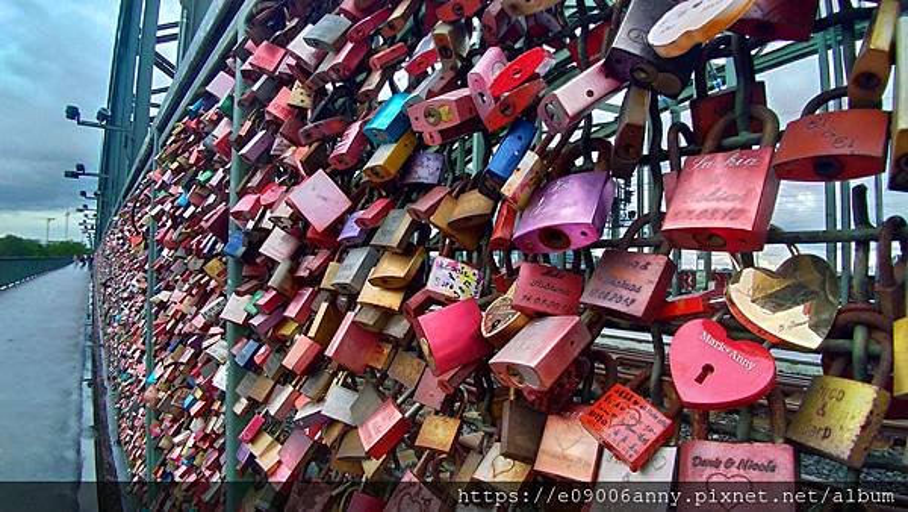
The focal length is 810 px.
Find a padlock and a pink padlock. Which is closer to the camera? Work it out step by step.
Padlock: pixel (901, 115), depth ≈ 30.5 cm
Pink padlock: pixel (541, 352), depth ≈ 40.0 cm
Compare the depths: 30.5 < 40.0
Closer to the camera: padlock
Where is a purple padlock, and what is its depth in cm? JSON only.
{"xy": [566, 214], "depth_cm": 41.6}
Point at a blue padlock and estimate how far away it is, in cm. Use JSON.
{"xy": [507, 156], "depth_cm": 47.7}
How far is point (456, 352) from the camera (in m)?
0.48
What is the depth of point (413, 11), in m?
0.62
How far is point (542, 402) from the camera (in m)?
0.44
